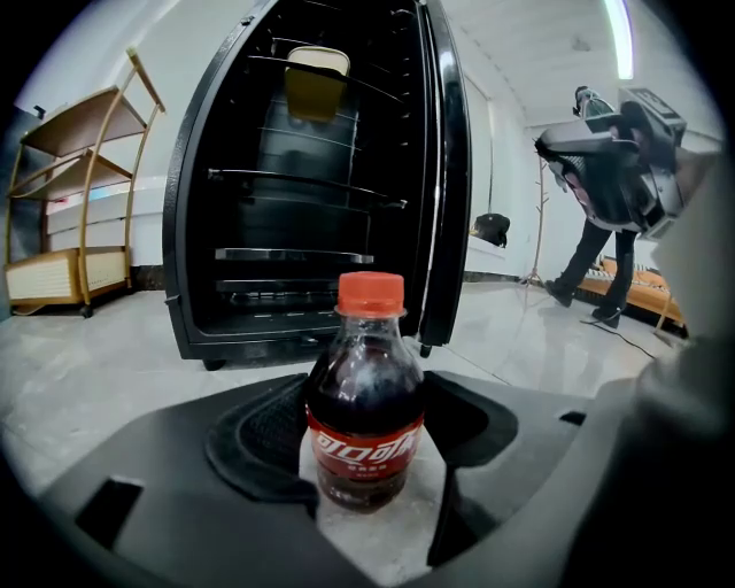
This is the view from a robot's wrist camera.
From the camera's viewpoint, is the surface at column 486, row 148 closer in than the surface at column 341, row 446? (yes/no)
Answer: No.
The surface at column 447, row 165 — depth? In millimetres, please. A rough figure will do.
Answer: Approximately 229 millimetres.
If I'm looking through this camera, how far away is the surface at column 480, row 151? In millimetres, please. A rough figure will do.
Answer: The camera is 1446 millimetres from the surface at column 480, row 151.
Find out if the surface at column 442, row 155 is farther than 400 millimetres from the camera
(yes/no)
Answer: No.
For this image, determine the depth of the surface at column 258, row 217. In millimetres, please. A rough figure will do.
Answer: I'd estimate 301 millimetres.
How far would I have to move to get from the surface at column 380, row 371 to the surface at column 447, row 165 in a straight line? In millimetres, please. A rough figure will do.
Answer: Looks like 309 millimetres.
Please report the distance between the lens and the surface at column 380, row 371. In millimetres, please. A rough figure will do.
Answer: It's 85 millimetres away.
